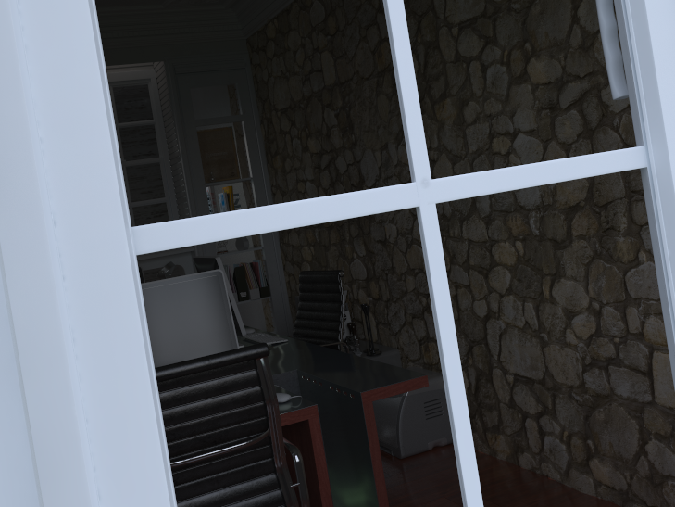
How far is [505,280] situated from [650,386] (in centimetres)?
91

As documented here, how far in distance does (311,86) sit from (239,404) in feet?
11.3

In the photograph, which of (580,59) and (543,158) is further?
(543,158)

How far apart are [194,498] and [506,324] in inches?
75.0

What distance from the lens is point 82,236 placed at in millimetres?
609

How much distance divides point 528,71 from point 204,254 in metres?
3.57

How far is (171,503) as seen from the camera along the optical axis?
2.11 ft

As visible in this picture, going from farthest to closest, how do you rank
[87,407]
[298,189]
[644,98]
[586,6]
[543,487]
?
[298,189], [543,487], [586,6], [644,98], [87,407]

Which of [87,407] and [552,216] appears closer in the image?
[87,407]

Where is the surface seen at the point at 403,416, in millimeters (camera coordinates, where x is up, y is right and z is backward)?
(-853, 345, -4365)

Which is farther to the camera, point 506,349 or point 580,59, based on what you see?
point 506,349

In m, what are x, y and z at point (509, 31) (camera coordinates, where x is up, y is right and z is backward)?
(0.95, 0.74, -3.46)

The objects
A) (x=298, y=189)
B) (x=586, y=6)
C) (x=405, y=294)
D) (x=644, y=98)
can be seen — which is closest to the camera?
(x=644, y=98)

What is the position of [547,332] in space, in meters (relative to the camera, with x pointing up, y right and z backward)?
(-0.34, 0.92, -3.61)

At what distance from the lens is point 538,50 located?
331 cm

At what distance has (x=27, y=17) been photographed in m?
0.59

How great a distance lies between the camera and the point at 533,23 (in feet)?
10.8

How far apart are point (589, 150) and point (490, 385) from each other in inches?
56.2

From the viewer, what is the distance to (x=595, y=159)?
2.73 feet

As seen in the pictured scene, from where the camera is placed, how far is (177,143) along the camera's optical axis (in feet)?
20.6

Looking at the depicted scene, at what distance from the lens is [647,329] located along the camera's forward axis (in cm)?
305

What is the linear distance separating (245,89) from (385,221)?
2248mm

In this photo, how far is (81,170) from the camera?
24.0 inches
